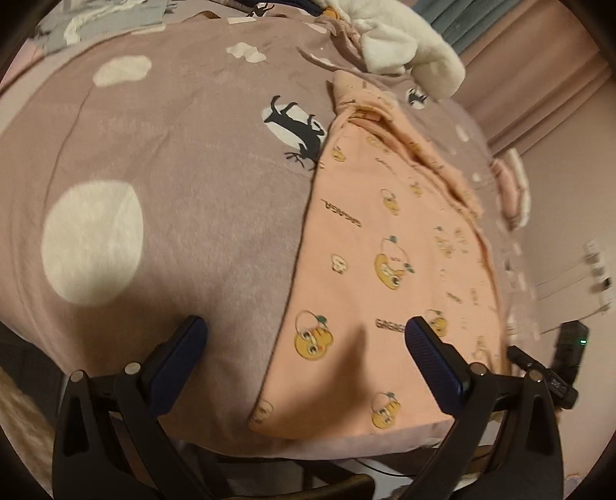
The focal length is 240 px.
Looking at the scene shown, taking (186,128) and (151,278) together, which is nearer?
(151,278)

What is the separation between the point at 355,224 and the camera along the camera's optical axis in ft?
0.530

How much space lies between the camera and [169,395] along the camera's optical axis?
0.199ft

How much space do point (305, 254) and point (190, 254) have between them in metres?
0.061

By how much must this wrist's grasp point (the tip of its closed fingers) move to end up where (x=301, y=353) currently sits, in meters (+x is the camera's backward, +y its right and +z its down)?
(0.022, -0.003, 0.015)

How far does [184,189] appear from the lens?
11.4cm

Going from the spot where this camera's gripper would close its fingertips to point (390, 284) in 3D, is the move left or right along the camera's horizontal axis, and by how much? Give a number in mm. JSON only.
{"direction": "right", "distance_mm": 58}

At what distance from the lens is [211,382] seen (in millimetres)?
85

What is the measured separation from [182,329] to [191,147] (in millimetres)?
111

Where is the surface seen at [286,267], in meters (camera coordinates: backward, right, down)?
(-0.127, -0.012, 0.009)

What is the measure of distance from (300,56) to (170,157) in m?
0.354

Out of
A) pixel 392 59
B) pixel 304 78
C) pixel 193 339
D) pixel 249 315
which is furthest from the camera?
pixel 392 59

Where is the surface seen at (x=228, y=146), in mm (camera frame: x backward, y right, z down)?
(-143, -55, -71)

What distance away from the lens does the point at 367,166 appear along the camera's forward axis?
20.9 centimetres

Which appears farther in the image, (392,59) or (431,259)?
(392,59)

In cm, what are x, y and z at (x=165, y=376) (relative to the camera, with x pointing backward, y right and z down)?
(-6.1, -4.9, 4.3)

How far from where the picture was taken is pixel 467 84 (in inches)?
35.74

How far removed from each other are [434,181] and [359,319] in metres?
0.279

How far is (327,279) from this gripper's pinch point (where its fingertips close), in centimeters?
2.2

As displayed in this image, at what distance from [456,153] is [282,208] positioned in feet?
2.120

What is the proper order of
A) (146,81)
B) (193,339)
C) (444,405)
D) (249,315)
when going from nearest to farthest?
1. (444,405)
2. (193,339)
3. (249,315)
4. (146,81)

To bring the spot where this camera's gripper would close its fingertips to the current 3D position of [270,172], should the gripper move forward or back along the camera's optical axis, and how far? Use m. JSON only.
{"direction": "forward", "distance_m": 0.021}

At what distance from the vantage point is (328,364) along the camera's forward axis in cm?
11.4

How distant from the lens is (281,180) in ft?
0.503

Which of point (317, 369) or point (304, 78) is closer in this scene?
point (317, 369)

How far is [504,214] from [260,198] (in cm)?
93.8

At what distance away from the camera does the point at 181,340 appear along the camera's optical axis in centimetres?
7.6
